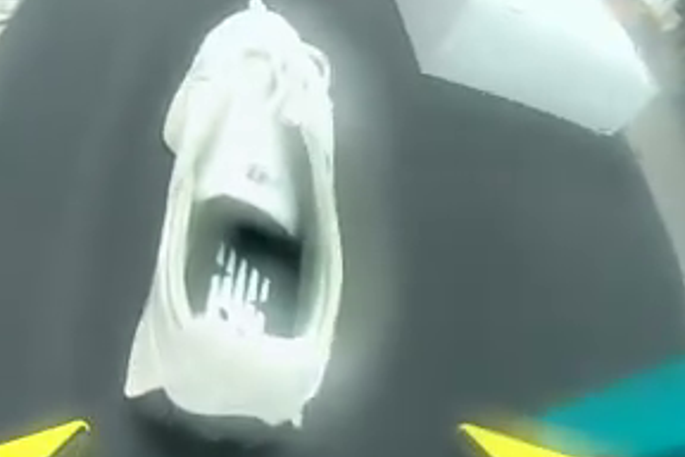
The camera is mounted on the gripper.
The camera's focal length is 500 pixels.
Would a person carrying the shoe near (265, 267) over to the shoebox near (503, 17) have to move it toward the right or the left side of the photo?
Right
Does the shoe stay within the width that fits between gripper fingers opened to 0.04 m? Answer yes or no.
No
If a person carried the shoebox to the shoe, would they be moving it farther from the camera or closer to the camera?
Closer
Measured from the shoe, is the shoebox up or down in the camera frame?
Up
